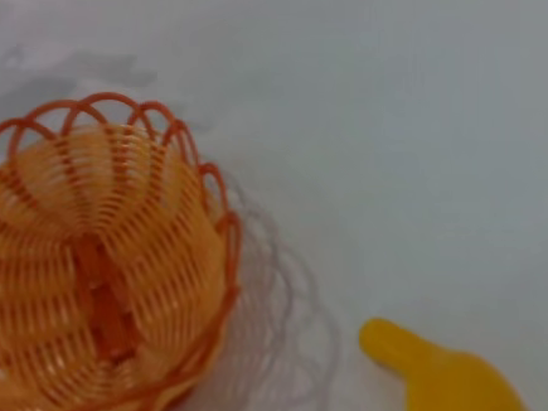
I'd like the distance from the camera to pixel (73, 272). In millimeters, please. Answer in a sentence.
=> Relative to the camera, pixel (73, 272) sits at a depth of 329 millimeters.
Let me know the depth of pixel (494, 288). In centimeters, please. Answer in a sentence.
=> Pixel (494, 288) sits 26.6 centimeters from the camera.
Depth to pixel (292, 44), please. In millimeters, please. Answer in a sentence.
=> Pixel (292, 44) has a depth from the camera of 420 millimeters.
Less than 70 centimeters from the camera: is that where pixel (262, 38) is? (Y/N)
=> Y.
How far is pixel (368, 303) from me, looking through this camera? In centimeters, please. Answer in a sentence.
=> Pixel (368, 303) is at a depth of 27.7 centimeters.
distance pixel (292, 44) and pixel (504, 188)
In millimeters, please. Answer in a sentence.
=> The distance of pixel (292, 44) from pixel (504, 188) is about 167 millimeters.
